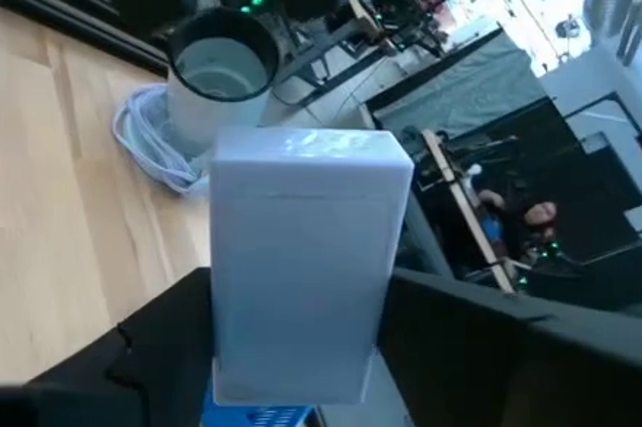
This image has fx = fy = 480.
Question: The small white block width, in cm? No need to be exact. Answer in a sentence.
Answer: The real-world width of the small white block is close to 4 cm.

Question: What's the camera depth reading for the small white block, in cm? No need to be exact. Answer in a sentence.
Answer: Along the camera's viewing axis, the small white block is 9 cm out.

